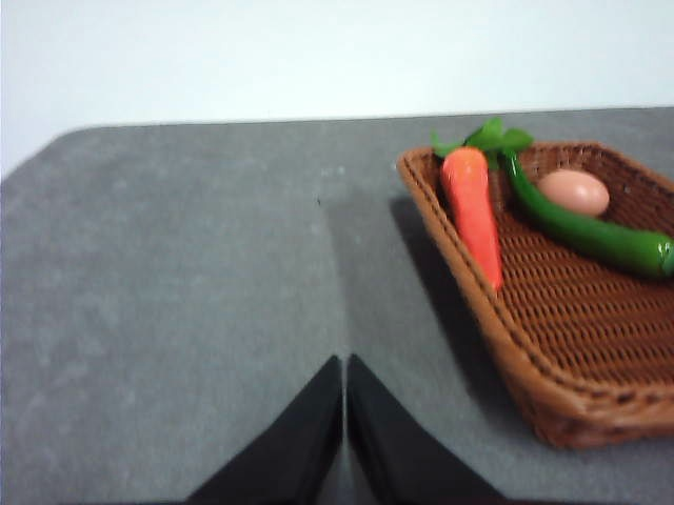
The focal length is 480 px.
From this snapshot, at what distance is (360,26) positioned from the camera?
65.3 centimetres

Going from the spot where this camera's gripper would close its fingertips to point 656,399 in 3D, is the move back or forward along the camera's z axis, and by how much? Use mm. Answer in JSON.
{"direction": "forward", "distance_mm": 63}

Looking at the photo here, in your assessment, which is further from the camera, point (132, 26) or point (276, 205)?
point (132, 26)

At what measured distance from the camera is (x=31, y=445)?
240 mm

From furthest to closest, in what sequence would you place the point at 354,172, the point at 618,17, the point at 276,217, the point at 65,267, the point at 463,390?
the point at 618,17 → the point at 354,172 → the point at 276,217 → the point at 65,267 → the point at 463,390

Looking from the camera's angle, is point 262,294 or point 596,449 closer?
point 596,449

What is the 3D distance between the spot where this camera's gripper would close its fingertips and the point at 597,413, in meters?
0.117

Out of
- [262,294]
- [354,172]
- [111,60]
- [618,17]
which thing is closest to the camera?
[262,294]

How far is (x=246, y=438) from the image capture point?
0.244 meters

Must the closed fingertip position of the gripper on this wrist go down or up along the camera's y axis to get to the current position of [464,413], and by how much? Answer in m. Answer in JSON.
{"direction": "down", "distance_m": 0.056}

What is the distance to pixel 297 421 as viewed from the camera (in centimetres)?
8.7

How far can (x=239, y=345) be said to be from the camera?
301mm

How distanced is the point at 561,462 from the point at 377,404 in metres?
0.184

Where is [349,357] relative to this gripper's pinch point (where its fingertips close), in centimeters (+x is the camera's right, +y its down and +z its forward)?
(0.2, 3.4, 16.8)

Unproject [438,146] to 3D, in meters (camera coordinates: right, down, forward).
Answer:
(0.082, -0.094, 0.420)

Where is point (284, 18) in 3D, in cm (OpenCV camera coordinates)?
(-8.0, -31.2, 63.7)

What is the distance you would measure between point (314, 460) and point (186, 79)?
2.218 ft

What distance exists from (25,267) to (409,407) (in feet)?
1.038

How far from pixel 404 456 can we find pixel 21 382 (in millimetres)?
283

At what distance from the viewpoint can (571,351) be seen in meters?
0.280

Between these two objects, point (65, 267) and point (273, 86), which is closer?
point (65, 267)

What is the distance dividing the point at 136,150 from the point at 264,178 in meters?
0.194

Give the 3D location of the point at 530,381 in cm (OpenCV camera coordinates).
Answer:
(7.6, 5.2, 19.6)

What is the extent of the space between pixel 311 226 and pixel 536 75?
491mm

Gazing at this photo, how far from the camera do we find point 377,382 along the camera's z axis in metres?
0.104

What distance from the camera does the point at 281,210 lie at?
0.457 metres

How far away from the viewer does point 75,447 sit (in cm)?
23.9
